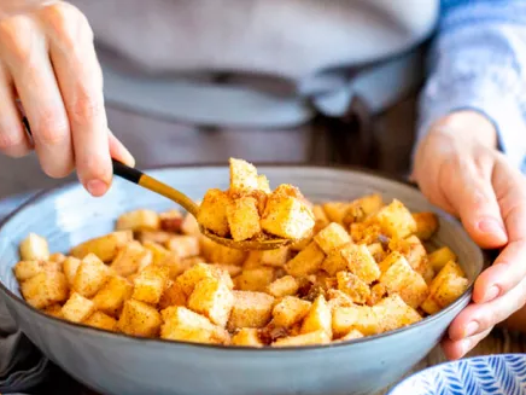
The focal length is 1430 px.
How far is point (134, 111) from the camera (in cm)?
113.5
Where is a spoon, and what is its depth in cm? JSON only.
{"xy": [169, 193], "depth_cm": 85.7}
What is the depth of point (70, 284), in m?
0.845
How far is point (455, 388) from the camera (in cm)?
75.1
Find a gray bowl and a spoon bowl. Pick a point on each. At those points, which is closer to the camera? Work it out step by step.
Gray bowl: at (215, 369), depth ≈ 71.7 cm
Spoon bowl: at (246, 244), depth ≈ 83.1 cm
Depths: 71.7 < 83.1
Answer: gray bowl
